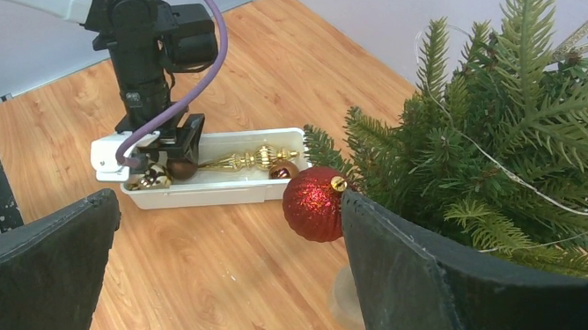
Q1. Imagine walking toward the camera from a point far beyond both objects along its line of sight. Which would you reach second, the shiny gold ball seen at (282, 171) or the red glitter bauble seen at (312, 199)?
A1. The red glitter bauble.

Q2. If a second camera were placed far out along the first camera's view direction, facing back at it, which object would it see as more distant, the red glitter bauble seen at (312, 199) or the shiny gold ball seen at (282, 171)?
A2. The red glitter bauble.

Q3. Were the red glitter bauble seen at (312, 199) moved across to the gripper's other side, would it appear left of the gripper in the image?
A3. Yes.

